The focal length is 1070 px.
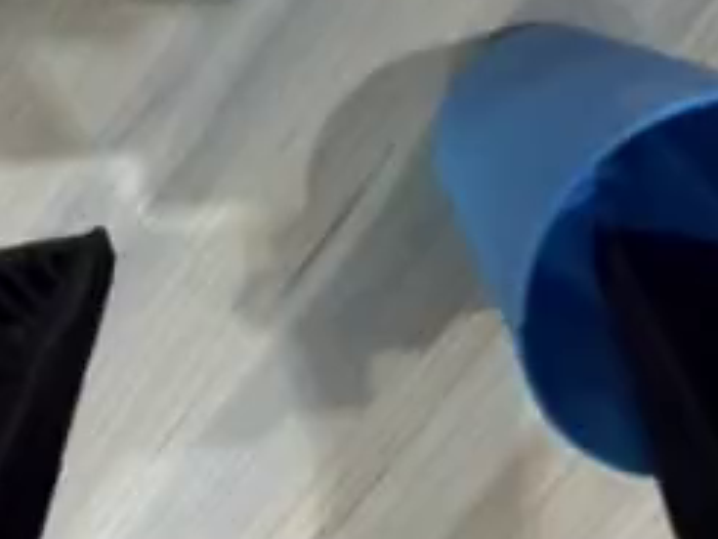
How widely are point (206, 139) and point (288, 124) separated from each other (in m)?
0.021

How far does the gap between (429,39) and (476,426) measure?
116 mm

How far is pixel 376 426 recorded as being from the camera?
311mm

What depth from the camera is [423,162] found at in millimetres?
281

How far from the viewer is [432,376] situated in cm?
30.8

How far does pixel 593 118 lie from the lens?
7.36 inches

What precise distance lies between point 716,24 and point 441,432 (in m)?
0.137

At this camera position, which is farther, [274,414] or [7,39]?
[274,414]

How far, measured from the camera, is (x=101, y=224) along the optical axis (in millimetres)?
272

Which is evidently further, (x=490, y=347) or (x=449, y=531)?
(x=449, y=531)

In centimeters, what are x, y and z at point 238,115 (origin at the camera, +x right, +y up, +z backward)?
(-3.0, 3.9, -26.6)

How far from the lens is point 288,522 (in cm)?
31.9

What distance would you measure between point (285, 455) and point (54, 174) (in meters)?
0.104

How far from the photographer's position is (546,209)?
0.587 ft

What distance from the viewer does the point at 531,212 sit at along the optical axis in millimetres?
185

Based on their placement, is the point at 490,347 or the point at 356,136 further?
the point at 490,347

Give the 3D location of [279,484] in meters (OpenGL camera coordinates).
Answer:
(-0.023, -0.061, -0.314)

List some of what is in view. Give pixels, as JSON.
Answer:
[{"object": "bright blue cup", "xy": [675, 224]}]
